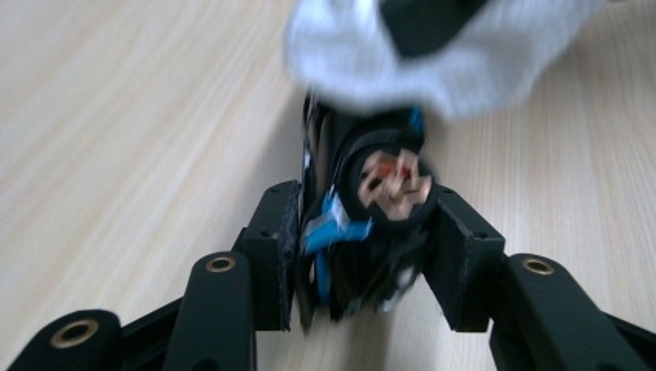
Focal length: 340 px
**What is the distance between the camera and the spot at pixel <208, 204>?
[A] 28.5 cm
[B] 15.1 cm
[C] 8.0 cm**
B

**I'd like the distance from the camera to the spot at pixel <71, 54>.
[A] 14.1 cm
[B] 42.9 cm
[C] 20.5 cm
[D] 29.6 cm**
C

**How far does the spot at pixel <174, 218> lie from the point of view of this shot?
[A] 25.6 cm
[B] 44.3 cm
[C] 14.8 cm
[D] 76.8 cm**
C

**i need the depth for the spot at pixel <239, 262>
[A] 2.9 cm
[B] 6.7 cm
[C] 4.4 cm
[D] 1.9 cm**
B

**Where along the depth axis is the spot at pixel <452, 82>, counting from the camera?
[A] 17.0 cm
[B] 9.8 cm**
B

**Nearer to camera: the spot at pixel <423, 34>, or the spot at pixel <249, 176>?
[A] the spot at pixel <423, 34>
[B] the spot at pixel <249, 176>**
A

